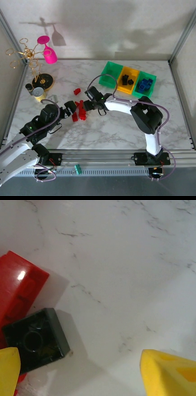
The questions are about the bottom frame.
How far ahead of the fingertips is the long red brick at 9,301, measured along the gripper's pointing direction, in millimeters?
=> Around 21 millimeters forward.
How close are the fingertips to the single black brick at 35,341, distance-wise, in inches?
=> My estimate: 1.3 inches.
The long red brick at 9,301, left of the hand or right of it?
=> Left for the long red brick at 9,301.
